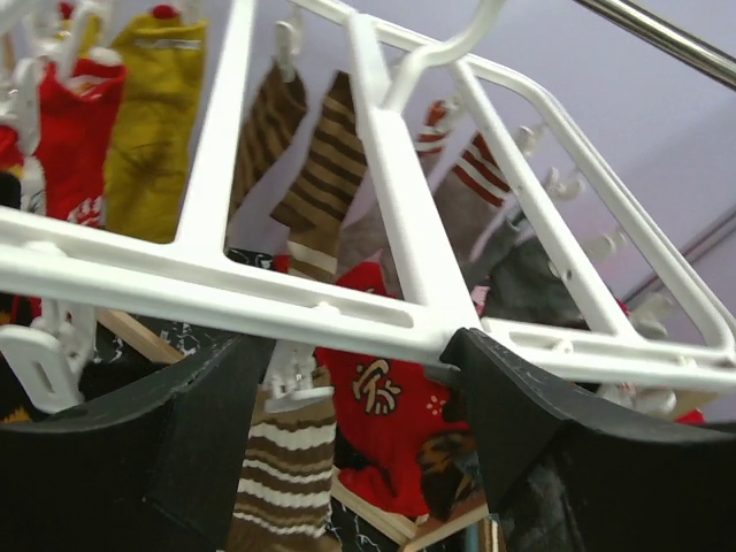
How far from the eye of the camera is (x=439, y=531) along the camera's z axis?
0.497 metres

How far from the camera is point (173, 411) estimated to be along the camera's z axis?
0.262 feet

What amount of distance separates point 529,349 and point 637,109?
0.642 meters

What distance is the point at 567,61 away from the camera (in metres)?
0.578

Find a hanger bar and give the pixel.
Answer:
[380, 173]

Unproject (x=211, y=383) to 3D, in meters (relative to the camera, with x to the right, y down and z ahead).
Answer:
(-0.035, 0.023, 0.098)

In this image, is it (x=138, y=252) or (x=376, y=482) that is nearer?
(x=138, y=252)

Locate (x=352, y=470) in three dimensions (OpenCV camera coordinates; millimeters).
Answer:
(-21, 227, 532)

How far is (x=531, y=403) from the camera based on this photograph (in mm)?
88

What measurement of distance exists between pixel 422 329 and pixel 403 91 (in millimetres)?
172

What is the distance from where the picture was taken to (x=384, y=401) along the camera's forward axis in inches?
21.25

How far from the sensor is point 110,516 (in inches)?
2.50

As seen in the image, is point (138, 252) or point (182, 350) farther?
point (182, 350)

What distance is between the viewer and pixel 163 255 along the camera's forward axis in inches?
4.89

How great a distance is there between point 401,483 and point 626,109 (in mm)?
598

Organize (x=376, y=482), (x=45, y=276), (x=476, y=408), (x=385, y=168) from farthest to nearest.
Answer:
(x=376, y=482), (x=385, y=168), (x=476, y=408), (x=45, y=276)

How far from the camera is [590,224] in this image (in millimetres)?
819

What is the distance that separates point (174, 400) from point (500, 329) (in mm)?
119
